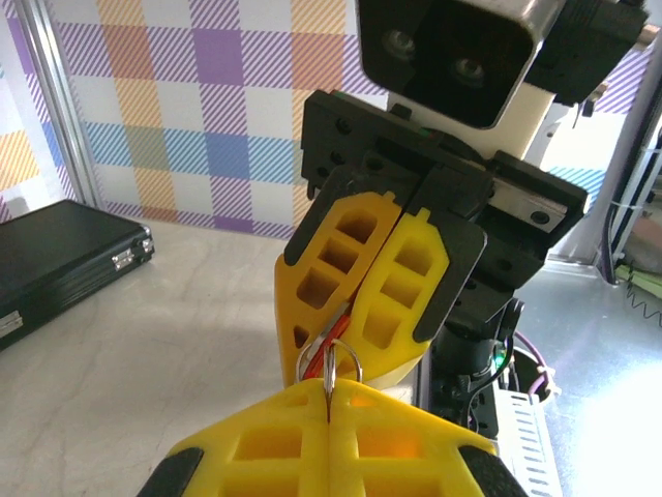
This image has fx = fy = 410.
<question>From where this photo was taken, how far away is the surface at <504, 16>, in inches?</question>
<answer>It's roughly 3.0 in from the lens.</answer>
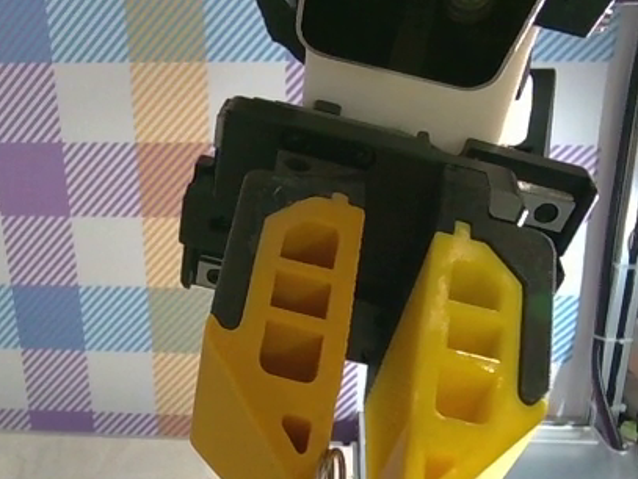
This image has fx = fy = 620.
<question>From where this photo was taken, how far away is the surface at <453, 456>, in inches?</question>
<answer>It's roughly 4.0 in from the lens.</answer>
